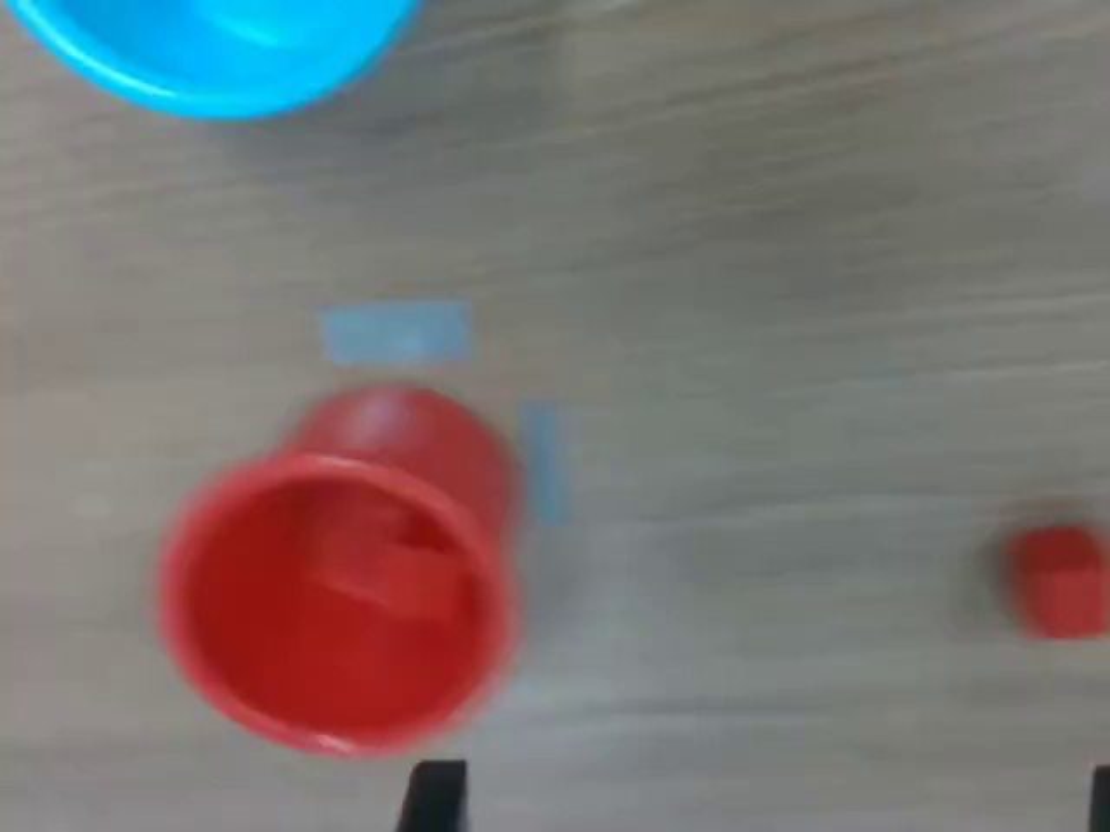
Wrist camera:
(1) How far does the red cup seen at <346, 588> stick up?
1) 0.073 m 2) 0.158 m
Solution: 1
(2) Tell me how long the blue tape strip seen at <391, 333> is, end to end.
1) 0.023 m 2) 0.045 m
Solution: 2
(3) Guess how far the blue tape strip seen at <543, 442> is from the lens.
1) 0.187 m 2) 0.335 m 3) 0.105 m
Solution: 2
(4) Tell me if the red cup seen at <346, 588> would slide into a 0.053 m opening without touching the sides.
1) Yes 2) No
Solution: 2
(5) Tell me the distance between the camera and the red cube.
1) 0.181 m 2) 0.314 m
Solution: 2
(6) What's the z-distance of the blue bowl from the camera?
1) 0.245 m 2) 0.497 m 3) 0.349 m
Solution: 1
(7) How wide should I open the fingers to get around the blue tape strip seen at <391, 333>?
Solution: 0.020 m
